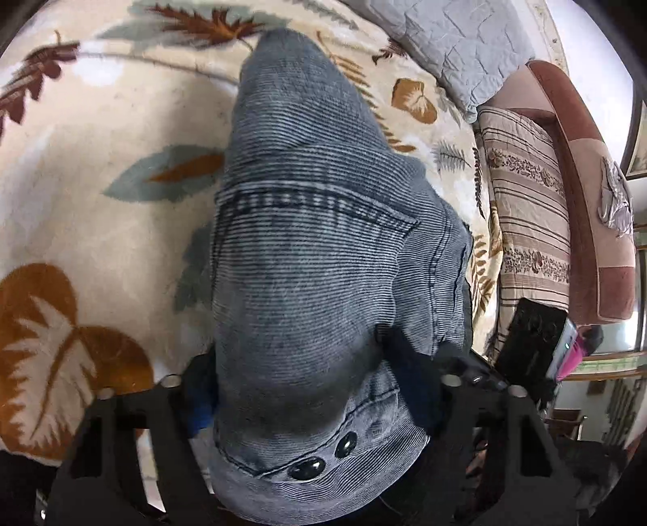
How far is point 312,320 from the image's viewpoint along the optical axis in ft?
0.256

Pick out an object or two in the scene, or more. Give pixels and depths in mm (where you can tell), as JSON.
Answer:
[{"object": "striped floral cushion", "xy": [526, 211]}, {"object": "cream leaf-patterned blanket", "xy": [101, 228], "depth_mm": 85}, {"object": "brown sofa", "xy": [587, 195]}, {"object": "grey quilt", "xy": [456, 45]}]

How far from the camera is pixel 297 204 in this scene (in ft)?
0.236

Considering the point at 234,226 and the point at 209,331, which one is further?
the point at 209,331

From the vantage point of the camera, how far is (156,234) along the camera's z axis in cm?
10.3

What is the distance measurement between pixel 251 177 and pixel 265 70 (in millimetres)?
49

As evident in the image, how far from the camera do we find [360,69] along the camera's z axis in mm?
232

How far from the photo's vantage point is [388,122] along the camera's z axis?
24.7 cm

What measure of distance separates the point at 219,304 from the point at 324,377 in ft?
0.143

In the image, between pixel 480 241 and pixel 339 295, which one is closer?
pixel 339 295

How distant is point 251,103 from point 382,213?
6.6 cm

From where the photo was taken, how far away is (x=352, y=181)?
0.083 m

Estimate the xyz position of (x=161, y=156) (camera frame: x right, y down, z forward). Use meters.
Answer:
(-0.079, -0.057, 0.106)

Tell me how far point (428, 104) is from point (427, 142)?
12.6 centimetres

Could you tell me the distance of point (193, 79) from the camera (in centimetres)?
11.6

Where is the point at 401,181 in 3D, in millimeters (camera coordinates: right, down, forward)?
(40, -37, 101)

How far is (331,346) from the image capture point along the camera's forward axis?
82 millimetres

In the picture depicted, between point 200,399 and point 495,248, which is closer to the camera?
point 200,399
